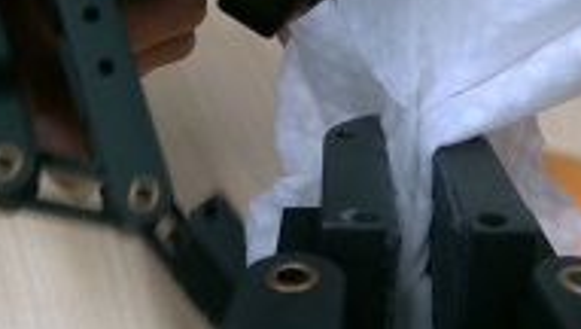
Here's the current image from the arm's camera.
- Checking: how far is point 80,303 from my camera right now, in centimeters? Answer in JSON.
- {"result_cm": 22.3}
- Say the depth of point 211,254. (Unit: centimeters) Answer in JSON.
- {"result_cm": 12.6}
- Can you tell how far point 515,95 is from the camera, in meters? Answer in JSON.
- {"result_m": 0.088}
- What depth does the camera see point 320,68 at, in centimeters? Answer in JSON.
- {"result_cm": 10.6}
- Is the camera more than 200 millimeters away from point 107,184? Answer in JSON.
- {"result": false}
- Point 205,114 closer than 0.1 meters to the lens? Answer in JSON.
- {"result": false}
